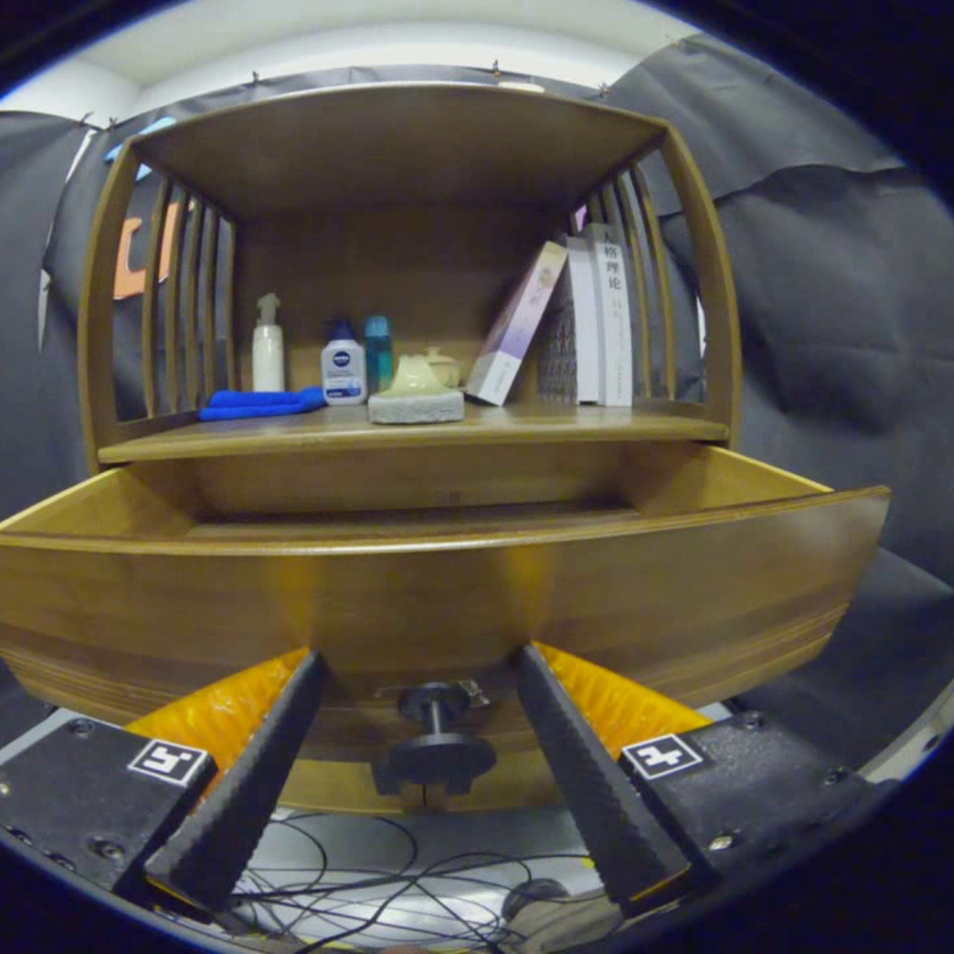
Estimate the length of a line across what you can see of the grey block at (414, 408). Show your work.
True size ≈ 7.0 cm
Endpoints: (369, 411), (462, 405)
Apparent size = √((462 − 369)² + (411 − 405)²) = 93 px
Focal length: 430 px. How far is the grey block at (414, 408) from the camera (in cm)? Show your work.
Distance from the camera = focal length × true size ÷ apparent size = 430 × 7.0 ÷ 93 = 32.4 cm
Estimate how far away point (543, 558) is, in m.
0.129
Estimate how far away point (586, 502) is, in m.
0.447
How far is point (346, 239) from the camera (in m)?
0.543
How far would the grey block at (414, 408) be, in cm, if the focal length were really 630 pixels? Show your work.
Distance from the camera = focal length × true size ÷ apparent size = 630 × 7.0 ÷ 93 = 47.4 cm
